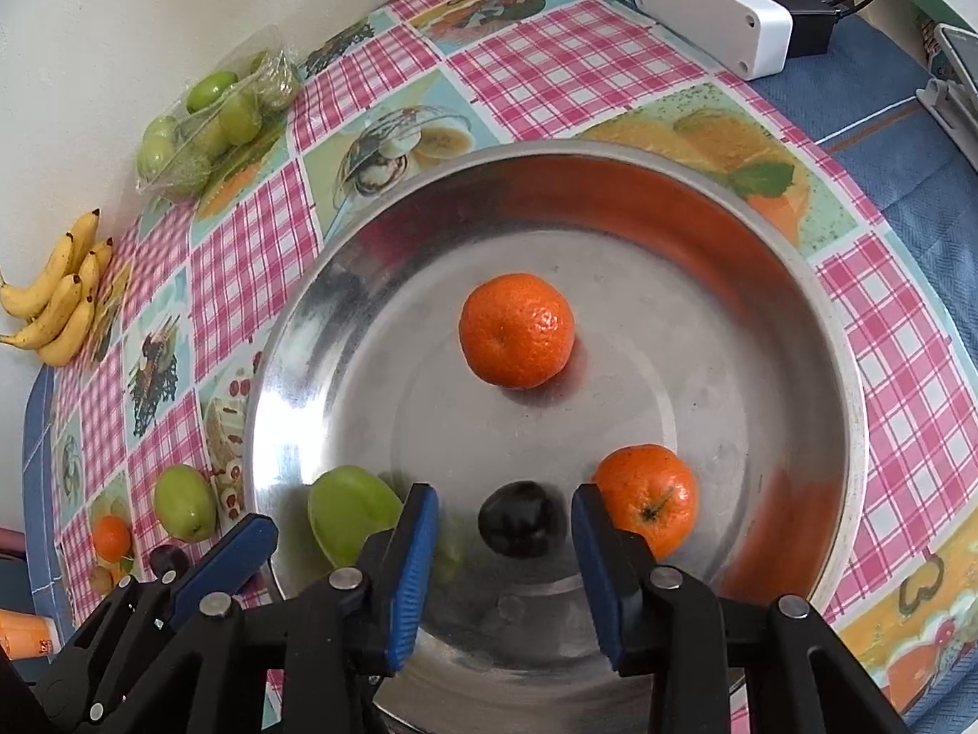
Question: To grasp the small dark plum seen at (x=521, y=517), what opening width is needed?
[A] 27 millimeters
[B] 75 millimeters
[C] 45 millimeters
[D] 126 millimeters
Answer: A

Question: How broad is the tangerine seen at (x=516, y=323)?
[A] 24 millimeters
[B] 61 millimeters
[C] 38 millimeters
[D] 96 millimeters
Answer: C

